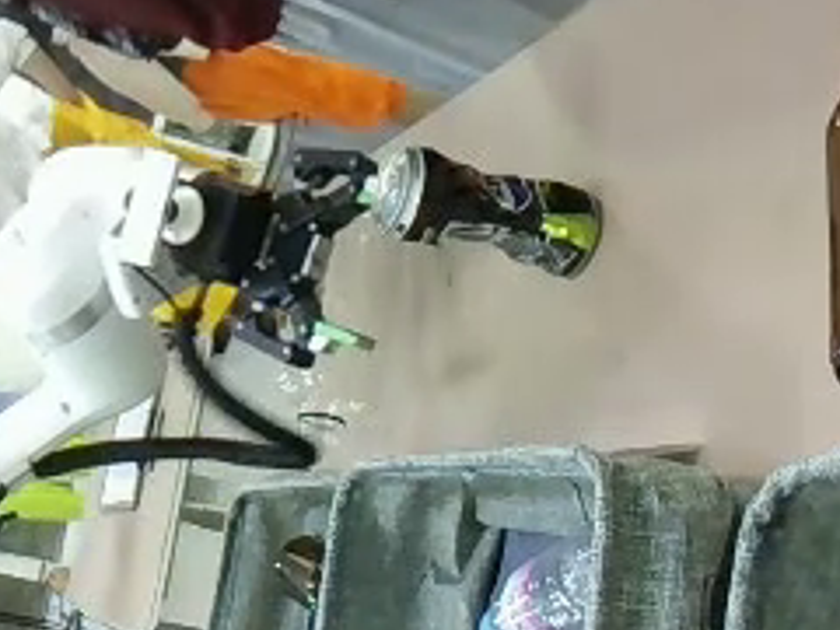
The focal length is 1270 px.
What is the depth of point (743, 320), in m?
0.594
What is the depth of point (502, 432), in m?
0.823
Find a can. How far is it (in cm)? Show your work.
Pixel: (435, 201)
Opposite edges: (381, 185), (598, 240)
Size in the image = √((598 − 381)² + (240 − 185)²) = 224 px
Physical size ≈ 13.5 cm
Depth = focal length × physical size ÷ size in the image = 1270 × 13.5 ÷ 224 = 76.5 cm
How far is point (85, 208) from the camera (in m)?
0.896
